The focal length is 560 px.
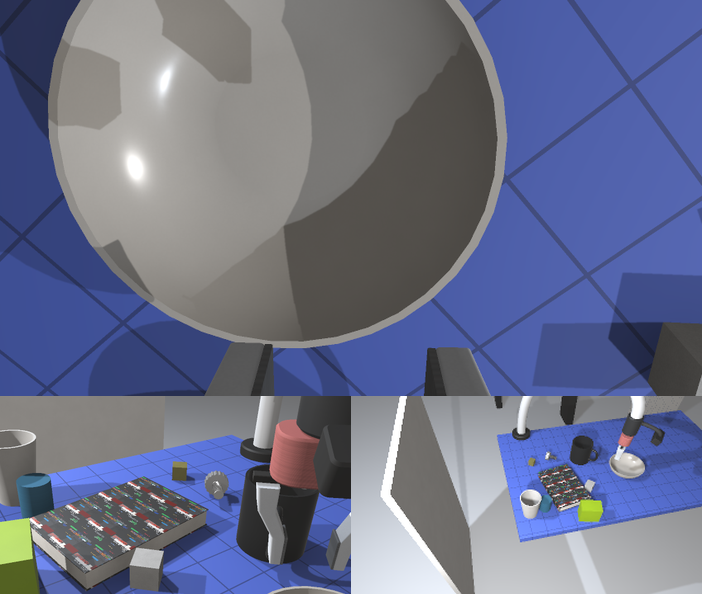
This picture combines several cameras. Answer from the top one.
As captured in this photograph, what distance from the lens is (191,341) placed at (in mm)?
254

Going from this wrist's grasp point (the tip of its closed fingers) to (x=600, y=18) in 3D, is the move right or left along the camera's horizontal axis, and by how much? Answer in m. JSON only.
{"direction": "right", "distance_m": 0.089}

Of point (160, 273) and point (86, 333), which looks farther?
point (86, 333)

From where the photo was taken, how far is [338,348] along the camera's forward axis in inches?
9.93

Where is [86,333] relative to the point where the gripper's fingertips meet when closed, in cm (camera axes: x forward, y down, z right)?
(10.9, 1.5, -11.9)

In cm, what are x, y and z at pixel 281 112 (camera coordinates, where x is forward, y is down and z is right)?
(21.1, -3.2, -2.6)

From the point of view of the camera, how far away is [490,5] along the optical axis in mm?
199

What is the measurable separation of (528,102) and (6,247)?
22.3cm

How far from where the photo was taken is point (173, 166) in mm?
216

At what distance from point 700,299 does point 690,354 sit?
0.095 ft

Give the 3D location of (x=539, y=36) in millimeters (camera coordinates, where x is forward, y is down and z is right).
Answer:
(202, -58, 68)

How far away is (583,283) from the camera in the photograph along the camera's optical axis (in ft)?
0.774

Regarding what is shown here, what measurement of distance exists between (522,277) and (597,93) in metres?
0.080

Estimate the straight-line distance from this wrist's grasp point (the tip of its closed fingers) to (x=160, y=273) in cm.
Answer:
9.6

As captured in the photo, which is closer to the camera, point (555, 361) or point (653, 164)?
point (653, 164)

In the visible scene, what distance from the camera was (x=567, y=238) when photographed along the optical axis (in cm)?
22.9

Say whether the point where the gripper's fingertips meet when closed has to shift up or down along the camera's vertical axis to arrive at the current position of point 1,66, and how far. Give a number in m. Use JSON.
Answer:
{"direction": "up", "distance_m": 0.097}

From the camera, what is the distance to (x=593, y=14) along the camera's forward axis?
0.651 ft

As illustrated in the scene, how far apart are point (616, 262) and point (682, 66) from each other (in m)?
0.081

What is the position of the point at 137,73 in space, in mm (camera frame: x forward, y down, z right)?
(197, -44, -75)

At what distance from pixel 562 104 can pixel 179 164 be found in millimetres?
147

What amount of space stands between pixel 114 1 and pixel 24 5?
0.057 metres

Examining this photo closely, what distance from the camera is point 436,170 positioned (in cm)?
20.6

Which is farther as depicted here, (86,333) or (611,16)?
(86,333)

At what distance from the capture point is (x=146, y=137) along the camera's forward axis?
0.208 m
